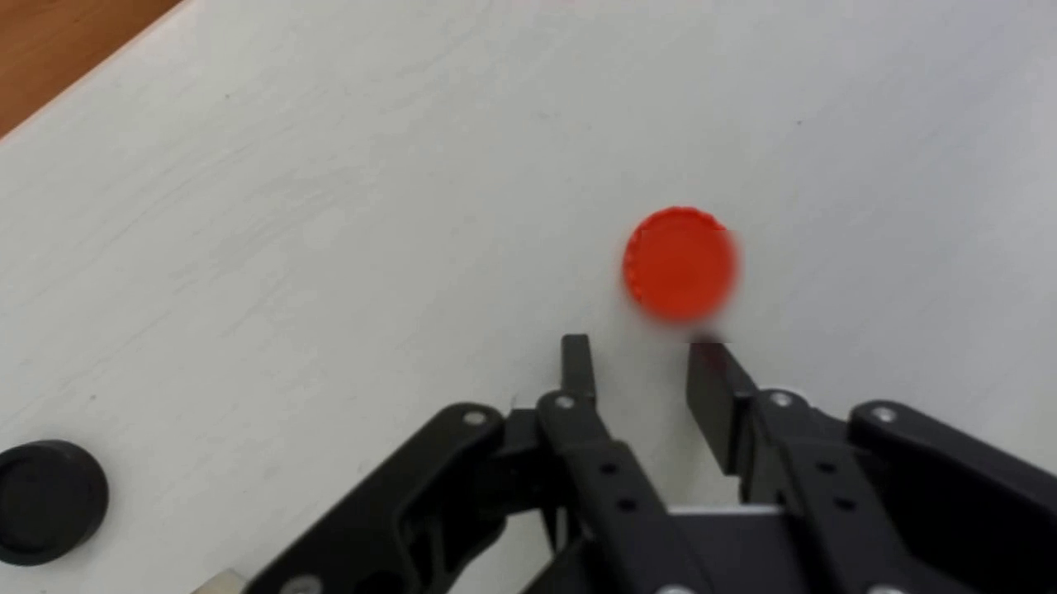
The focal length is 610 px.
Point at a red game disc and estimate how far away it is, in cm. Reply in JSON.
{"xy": [680, 263], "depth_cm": 17.1}
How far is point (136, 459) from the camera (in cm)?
16.5
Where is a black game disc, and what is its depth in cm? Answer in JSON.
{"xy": [50, 501], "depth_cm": 15.8}
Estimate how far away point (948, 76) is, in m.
0.180
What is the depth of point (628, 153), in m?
0.174
